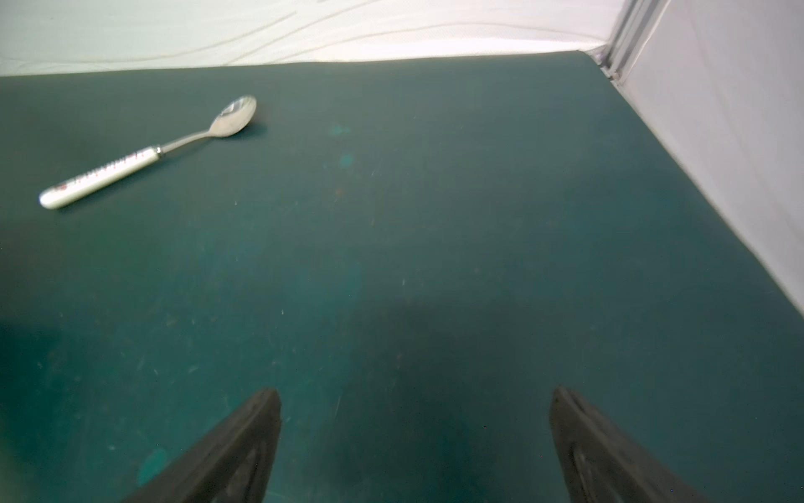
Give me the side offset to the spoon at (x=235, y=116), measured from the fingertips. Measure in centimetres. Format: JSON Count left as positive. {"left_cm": 18.3}
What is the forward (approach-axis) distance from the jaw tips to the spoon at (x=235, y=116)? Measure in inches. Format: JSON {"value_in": 10.0}
